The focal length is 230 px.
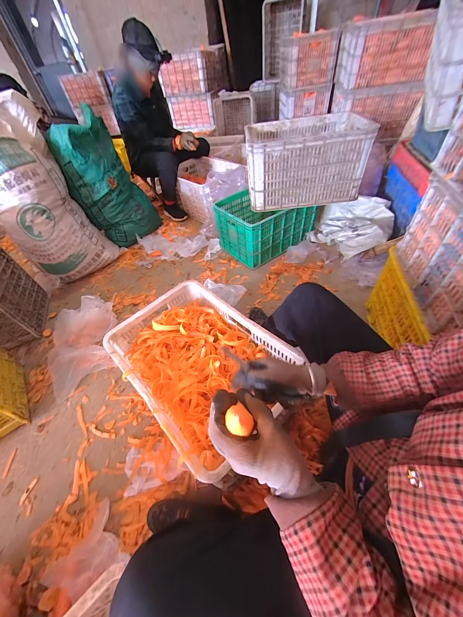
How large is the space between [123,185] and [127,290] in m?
0.613

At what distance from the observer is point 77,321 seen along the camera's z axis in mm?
1022

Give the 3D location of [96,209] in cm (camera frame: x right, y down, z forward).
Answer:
(-76.7, -56.4, 130.1)

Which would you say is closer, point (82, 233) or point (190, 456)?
point (190, 456)

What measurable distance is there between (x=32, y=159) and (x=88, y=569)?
1.471 metres

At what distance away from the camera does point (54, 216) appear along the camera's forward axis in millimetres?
1104

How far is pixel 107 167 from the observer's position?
120.9cm

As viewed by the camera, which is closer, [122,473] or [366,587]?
[366,587]

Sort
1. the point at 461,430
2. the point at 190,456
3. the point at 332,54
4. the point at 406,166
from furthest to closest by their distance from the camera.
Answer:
the point at 332,54
the point at 406,166
the point at 190,456
the point at 461,430

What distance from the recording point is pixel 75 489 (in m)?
0.674

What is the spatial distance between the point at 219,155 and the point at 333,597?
83.97 inches

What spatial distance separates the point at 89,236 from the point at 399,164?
1668mm

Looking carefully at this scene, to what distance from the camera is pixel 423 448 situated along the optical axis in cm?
23.2

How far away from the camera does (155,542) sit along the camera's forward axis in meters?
0.285

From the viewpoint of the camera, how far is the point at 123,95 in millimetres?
1390

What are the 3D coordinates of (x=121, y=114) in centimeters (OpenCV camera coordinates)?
(-67.8, -119.0, 140.9)

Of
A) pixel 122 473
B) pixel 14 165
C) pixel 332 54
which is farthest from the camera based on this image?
pixel 332 54

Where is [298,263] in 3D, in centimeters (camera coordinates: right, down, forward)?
(34.9, -23.5, 120.0)

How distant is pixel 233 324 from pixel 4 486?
0.849 meters

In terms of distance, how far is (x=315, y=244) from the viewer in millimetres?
1288

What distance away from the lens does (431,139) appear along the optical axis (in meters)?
0.956

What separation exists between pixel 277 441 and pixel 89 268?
1387 mm
